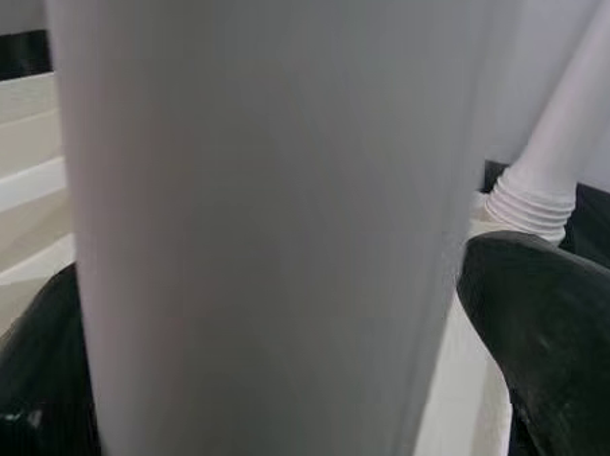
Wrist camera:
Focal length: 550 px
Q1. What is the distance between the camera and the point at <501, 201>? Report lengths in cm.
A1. 30.3 centimetres

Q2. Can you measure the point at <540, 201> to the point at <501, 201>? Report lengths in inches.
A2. 0.8 inches

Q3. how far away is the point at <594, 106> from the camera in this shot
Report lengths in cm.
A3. 28.0 centimetres

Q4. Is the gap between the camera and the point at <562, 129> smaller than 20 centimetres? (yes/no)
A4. no

